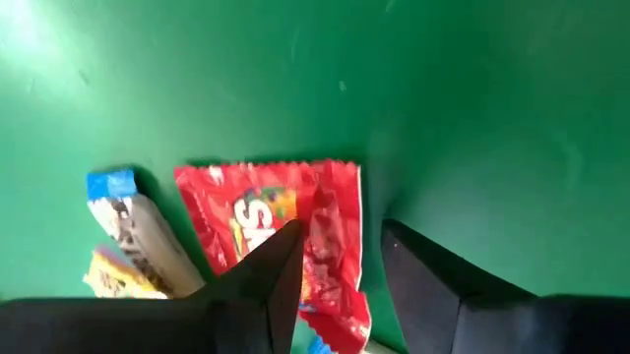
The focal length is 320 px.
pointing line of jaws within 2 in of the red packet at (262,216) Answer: Yes
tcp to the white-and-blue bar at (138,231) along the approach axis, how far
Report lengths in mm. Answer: 23 mm
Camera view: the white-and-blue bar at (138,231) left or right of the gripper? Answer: Left
